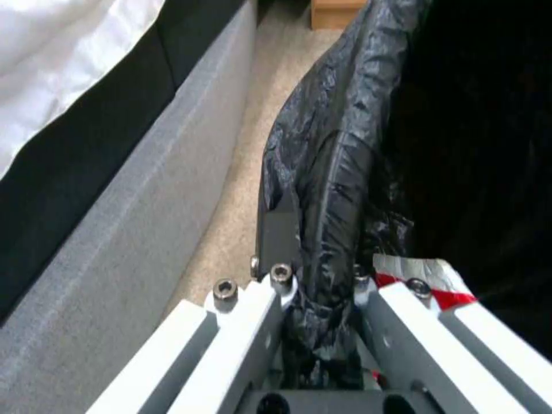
### Not the pixel distance, the real one: how far is the spot at [193, 160] from the spot at [106, 195] in centimetres? Digits only.
15.0

### Is the spot at [106, 195] more in the foreground than the spot at [288, 73]?
Yes.

### the camera and the spot at [294, 54] more than 50 cm apart?
Yes.

